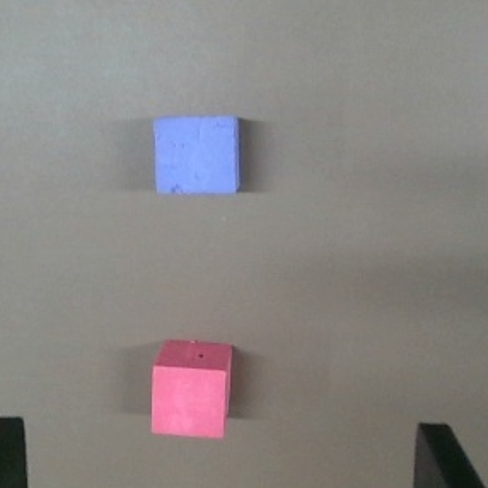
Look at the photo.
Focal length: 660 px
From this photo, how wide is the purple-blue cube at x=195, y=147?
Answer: 6.3 centimetres, roughly.
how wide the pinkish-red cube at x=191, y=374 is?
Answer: About 6.4 centimetres.
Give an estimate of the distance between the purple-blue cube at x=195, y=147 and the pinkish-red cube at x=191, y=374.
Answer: Straight line: 18.3 centimetres.
